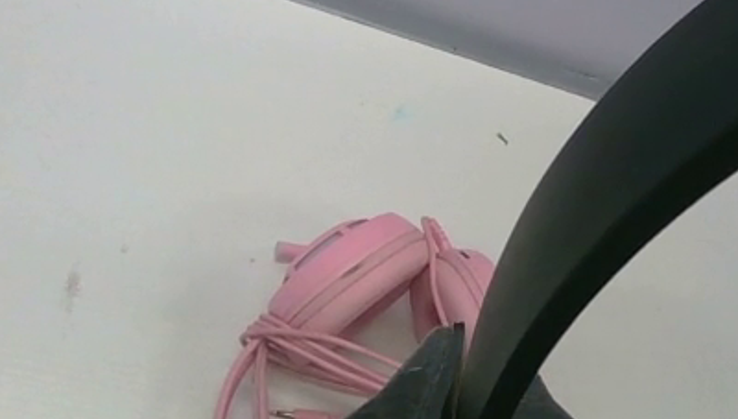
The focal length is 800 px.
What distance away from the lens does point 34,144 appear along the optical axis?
1.763 feet

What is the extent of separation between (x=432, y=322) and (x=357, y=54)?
0.256 m

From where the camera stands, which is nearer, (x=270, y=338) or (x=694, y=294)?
(x=270, y=338)

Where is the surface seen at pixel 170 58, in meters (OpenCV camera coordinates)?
(-0.134, -0.104, 0.595)

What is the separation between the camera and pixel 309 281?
1.451ft

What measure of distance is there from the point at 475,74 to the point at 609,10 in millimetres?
121

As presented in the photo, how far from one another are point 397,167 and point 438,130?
52mm

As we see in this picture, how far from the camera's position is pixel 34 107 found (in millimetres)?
550

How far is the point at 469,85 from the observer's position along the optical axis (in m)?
0.658

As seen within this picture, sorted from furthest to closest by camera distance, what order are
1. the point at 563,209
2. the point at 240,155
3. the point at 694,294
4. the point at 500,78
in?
the point at 500,78, the point at 694,294, the point at 240,155, the point at 563,209

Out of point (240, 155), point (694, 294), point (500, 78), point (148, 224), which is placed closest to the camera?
point (148, 224)

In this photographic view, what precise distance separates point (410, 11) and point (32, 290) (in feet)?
1.154

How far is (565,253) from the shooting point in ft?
0.257

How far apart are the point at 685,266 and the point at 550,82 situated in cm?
19.8

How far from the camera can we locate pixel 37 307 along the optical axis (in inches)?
19.25

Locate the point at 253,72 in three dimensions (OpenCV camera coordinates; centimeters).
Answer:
(-8.0, -9.8, 60.7)

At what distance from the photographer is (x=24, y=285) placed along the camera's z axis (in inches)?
19.45

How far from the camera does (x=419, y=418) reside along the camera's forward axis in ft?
0.318

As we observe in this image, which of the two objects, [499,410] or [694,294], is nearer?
[499,410]

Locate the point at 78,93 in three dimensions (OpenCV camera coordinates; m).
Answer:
(-0.184, -0.074, 0.563)

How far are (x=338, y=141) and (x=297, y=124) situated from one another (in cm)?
3.1

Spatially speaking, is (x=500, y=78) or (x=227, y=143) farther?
(x=500, y=78)

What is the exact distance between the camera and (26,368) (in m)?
0.471
